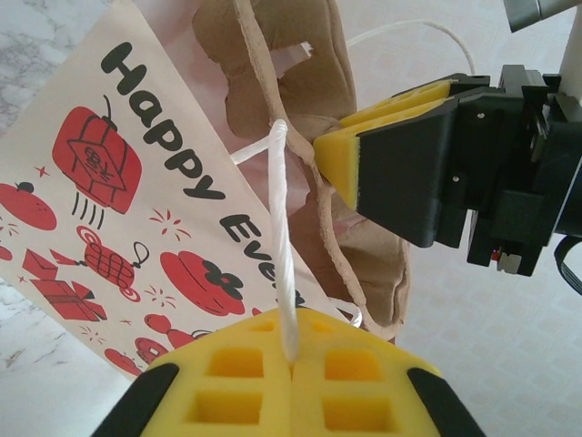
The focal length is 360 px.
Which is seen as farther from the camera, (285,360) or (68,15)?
(68,15)

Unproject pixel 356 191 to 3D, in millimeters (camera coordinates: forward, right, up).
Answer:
(157, 30, 11)

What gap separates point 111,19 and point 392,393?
5.43 inches

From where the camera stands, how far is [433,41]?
0.491 meters

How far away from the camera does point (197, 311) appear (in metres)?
0.221

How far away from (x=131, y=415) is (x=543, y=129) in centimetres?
13.0

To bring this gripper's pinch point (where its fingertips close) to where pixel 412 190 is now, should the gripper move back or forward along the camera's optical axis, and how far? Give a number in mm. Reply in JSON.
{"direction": "forward", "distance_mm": 49}

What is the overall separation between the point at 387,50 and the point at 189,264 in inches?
18.56

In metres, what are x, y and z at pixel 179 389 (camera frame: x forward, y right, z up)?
(0.056, -0.018, -0.027)

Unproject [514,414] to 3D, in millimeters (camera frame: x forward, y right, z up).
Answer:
(617, 393, -346)

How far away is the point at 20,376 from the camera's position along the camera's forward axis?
0.893ft

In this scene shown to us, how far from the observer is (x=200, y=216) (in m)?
0.165

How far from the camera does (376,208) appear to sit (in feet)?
0.512

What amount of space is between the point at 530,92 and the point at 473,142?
2.7 cm

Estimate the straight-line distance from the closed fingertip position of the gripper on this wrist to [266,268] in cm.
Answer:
7.9

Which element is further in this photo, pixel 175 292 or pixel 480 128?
pixel 175 292

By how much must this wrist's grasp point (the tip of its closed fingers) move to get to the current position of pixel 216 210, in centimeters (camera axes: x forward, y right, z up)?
(6.4, -3.4, 3.2)

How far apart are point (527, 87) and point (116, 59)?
0.492 ft

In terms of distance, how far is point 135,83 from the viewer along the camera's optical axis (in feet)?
0.429

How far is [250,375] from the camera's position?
0.071 m

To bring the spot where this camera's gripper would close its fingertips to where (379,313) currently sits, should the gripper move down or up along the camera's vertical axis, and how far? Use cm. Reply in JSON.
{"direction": "down", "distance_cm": 2.6}

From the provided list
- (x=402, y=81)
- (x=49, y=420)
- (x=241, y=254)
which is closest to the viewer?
(x=241, y=254)

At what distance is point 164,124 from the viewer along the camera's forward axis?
138 millimetres

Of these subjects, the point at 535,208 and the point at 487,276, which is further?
the point at 487,276

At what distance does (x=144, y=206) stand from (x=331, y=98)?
0.125m

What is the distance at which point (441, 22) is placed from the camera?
480 mm

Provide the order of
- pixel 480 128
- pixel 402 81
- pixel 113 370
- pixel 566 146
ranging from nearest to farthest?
pixel 566 146 → pixel 480 128 → pixel 113 370 → pixel 402 81
